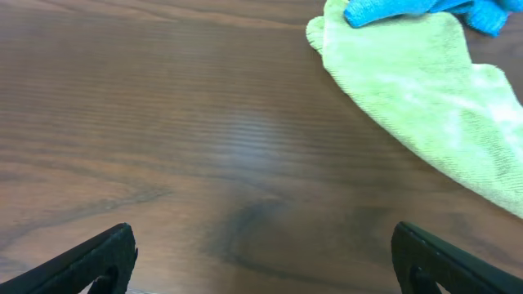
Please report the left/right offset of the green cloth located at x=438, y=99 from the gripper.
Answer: right by 14.8 cm
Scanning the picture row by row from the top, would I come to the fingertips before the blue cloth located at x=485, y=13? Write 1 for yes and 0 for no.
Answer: 0
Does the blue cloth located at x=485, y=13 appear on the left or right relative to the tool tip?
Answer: right
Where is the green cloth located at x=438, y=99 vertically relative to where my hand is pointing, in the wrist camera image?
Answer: up by 1.6 cm
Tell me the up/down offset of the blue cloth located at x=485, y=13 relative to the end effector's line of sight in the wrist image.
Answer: up by 8.4 cm
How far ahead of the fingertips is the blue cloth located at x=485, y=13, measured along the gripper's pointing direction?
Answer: approx. 25.0 cm
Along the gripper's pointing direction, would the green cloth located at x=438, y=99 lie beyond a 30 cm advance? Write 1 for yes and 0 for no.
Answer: 0
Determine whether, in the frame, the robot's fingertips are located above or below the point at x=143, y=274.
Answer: above
